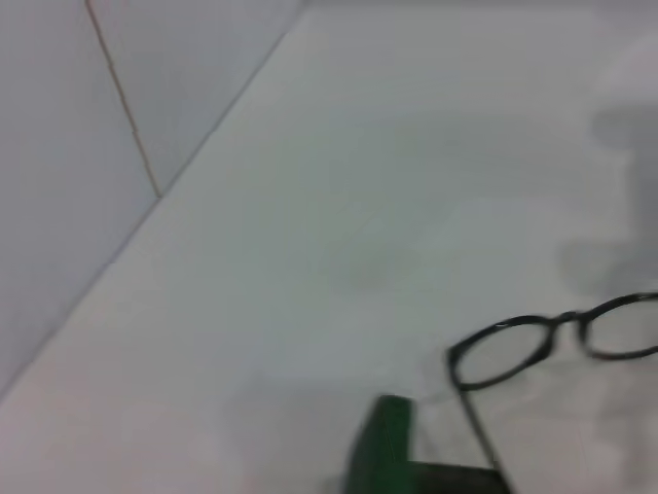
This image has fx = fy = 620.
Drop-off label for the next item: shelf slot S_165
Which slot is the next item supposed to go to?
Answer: The next item should go to shelf slot S_165.
Compared with the point at (132,374), is the point at (334,171) closer to the camera?
Answer: nope
Given the point at (305,286) and the point at (275,120), return the one closer to the camera.
Answer: The closer one is the point at (305,286).
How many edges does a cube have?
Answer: A cube has twelve edges.
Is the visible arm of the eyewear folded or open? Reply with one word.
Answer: Open
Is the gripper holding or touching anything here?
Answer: The arm of the black glasses runs down to the dark part at the bottom edge, but it isn't clear whether it is being gripped.
Along the viewing direction, how far away is the point at (620,404) in centimetres?
Answer: About 34.1 centimetres from the camera.
What's the spatial distance between the pale wall at (62,155) and the point at (334,171) in centimetres?
Answer: My estimate is 20.8 centimetres.
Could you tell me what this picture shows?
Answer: A blurry view of a pale surface with a black-framed item of eyewear at the right, a dark green and black shape at the bottom edge, and a pale panel with a thin brown line at the upper left.
